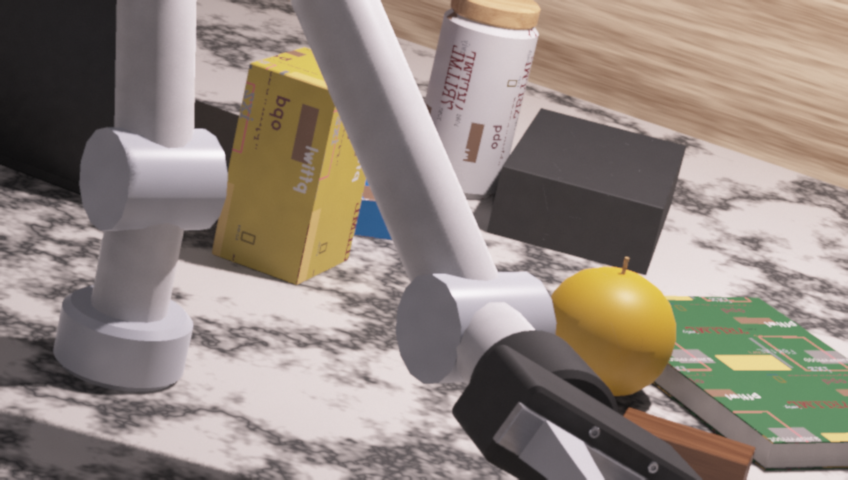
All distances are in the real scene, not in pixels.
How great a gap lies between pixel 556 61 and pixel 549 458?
3.678 feet

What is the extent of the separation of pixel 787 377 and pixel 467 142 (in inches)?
13.69

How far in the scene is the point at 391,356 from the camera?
1.370 metres

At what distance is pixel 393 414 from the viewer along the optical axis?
1288 millimetres

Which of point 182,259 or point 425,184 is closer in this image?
point 425,184

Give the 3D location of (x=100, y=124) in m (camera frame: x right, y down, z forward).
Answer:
(-0.205, -0.073, 1.496)

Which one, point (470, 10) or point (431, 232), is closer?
point (431, 232)

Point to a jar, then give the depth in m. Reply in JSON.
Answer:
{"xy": [481, 86], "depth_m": 1.666}

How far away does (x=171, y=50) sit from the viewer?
1.213 meters

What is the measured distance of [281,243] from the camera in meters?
1.446

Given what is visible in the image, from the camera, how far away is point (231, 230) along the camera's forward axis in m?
1.459

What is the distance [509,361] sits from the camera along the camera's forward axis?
1.004 m

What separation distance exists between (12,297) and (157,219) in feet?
0.501

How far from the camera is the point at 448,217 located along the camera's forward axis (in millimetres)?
1146

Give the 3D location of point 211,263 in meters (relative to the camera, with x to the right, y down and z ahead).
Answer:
(-0.131, 0.014, 1.453)

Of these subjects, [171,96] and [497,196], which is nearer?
[171,96]

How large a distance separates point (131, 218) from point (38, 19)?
328mm

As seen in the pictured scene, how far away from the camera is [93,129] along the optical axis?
1499 millimetres
